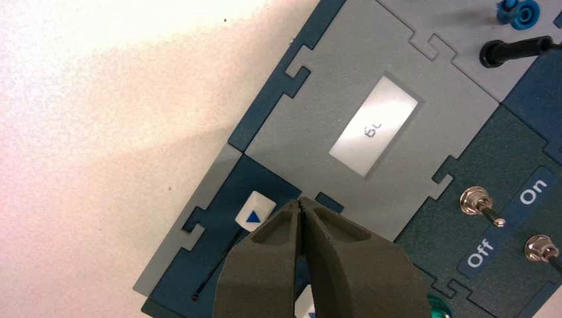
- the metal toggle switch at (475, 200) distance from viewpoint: 16 cm
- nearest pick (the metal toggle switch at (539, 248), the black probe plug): The black probe plug
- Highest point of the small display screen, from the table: 9 cm
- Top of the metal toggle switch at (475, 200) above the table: 11 cm
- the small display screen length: 5 cm
